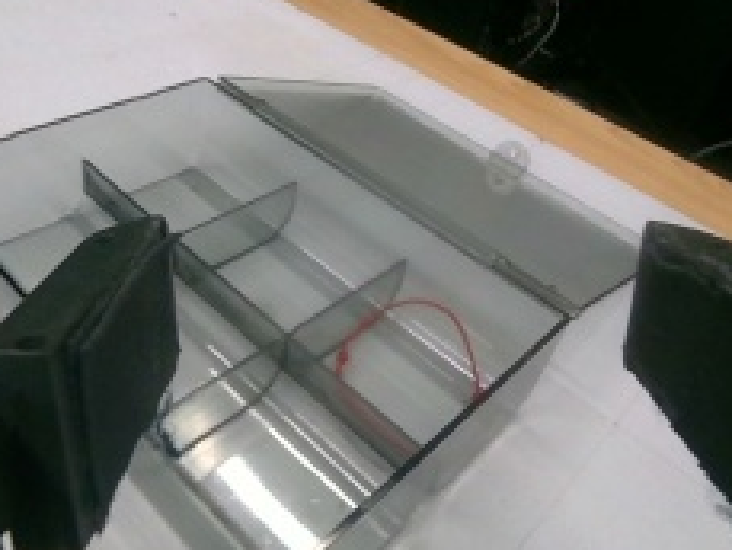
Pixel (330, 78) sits 0.408m from the camera.
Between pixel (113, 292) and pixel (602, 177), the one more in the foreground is pixel (113, 292).
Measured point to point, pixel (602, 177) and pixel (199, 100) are 0.213m apart.
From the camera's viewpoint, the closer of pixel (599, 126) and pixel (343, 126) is pixel (343, 126).
